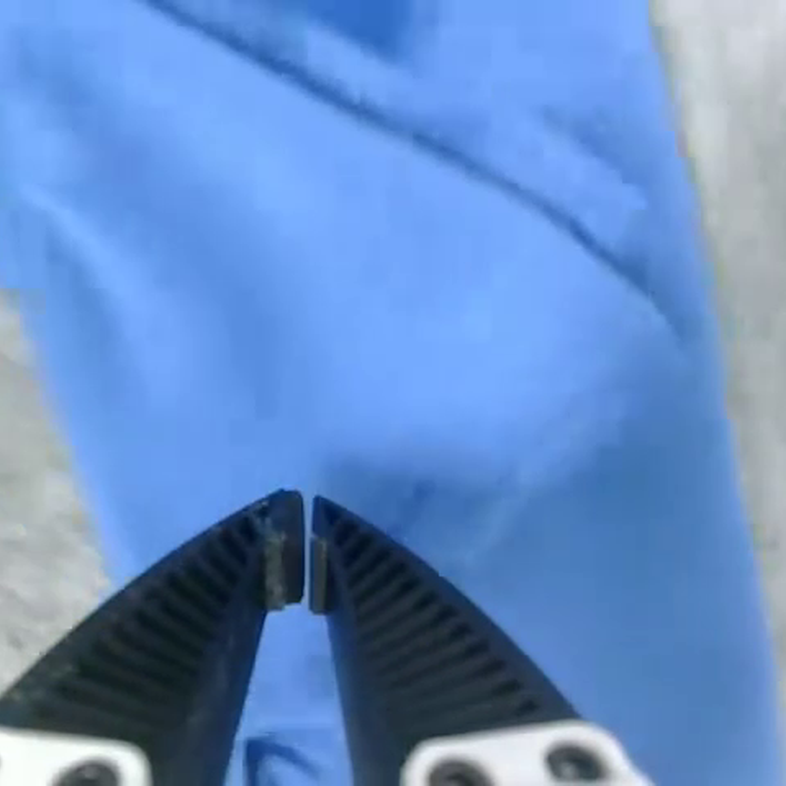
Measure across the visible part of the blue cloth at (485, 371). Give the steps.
True size: about 12.0 cm
Edge pixels: (70, 441), (714, 333)
Size in the image = sqrt((714 - 70)^2 + (441 - 333)^2) = 653 px
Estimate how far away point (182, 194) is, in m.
0.12
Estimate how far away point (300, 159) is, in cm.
11.8
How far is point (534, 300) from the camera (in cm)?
12.6
